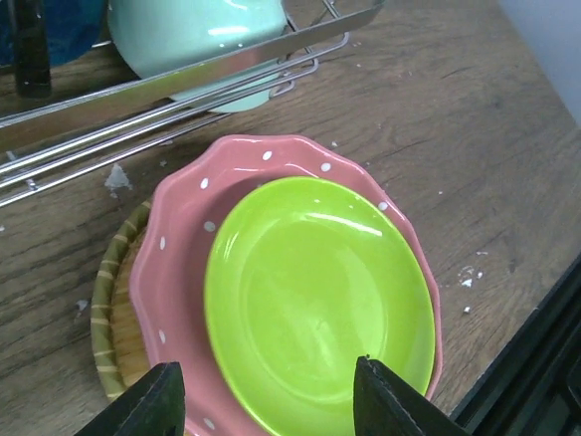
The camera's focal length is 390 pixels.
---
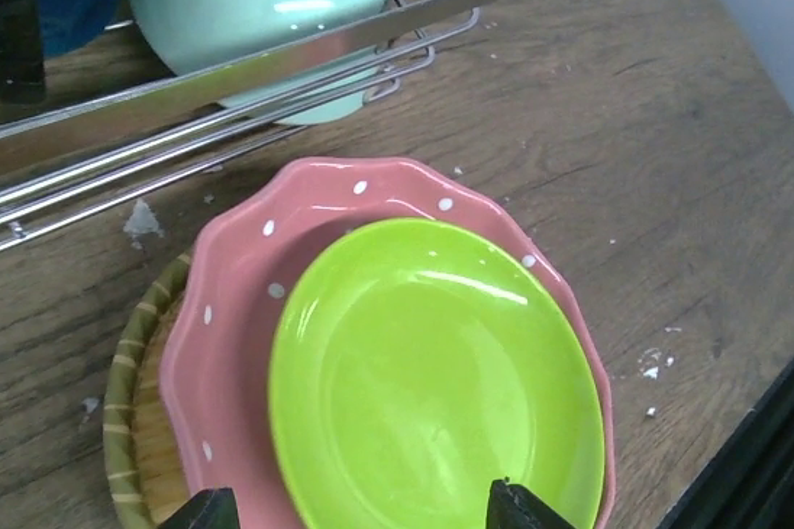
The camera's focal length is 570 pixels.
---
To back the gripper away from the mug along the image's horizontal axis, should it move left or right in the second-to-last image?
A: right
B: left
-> A
